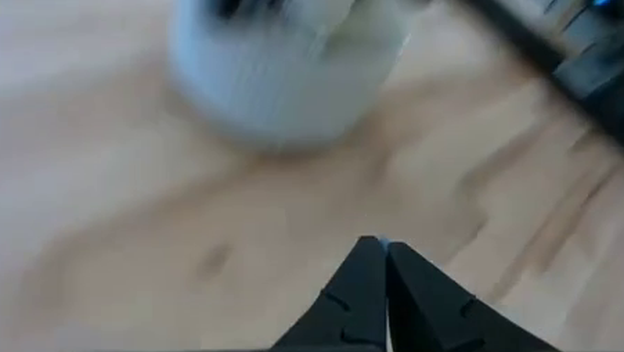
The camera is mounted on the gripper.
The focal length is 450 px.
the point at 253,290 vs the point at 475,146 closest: point at 253,290
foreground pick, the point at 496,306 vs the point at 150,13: point at 496,306
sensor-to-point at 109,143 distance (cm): 26.6
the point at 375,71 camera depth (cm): 27.7
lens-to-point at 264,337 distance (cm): 23.0
